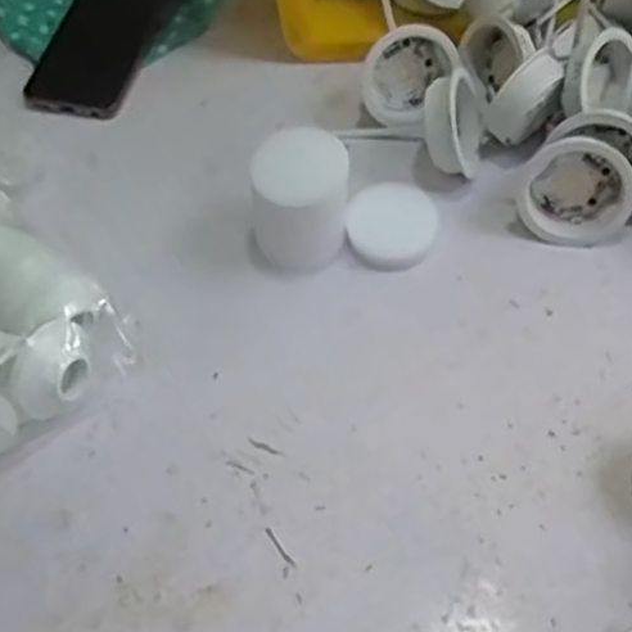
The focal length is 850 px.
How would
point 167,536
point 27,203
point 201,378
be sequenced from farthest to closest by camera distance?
point 27,203 > point 201,378 > point 167,536

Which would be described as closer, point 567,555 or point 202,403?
point 567,555

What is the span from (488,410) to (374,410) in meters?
0.066

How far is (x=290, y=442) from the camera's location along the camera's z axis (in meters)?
0.486

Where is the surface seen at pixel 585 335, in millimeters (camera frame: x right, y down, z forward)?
(164, 12, 506)

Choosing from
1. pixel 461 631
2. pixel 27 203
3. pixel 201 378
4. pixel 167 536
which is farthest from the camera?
pixel 27 203

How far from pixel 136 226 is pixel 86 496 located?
0.621 ft

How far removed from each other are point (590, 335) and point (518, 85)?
17.9cm

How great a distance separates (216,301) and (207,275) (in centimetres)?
2.1

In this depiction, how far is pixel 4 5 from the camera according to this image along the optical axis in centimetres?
68.7

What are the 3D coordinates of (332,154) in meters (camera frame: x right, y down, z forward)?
(0.010, -0.099, 0.518)

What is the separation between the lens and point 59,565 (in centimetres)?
45.4

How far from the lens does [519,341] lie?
510 mm

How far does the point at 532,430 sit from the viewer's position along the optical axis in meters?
0.476

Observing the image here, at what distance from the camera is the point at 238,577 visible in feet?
1.462

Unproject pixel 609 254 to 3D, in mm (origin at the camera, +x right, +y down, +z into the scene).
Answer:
(191, -40, 540)

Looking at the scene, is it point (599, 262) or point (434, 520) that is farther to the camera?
point (599, 262)

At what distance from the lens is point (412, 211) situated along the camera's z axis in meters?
0.558

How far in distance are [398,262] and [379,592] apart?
20.8 centimetres

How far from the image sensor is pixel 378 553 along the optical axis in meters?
0.445

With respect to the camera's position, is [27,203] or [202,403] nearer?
[202,403]

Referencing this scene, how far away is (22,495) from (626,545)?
0.329 m

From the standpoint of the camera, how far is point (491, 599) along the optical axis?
425 mm
